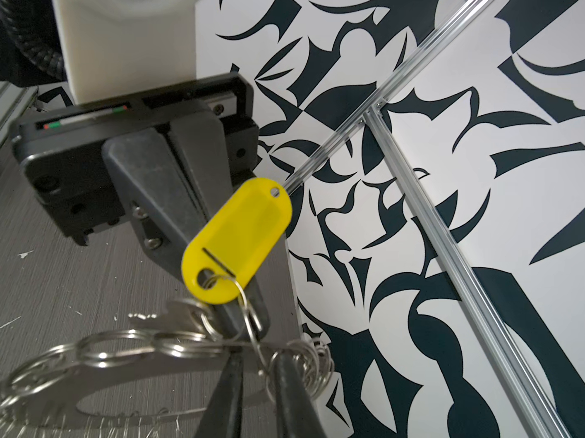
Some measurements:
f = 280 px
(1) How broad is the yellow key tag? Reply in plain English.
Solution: Maybe 2.2 centimeters.
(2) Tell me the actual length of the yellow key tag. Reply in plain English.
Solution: Around 4.8 centimeters, longest side.
